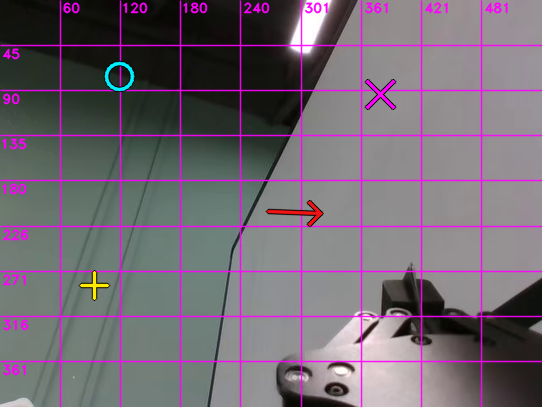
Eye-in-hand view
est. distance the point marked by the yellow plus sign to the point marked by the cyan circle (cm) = 92
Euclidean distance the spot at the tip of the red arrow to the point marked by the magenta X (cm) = 14
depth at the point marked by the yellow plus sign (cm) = 116
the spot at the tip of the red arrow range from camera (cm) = 37
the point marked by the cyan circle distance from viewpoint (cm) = 149
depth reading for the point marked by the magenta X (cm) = 30
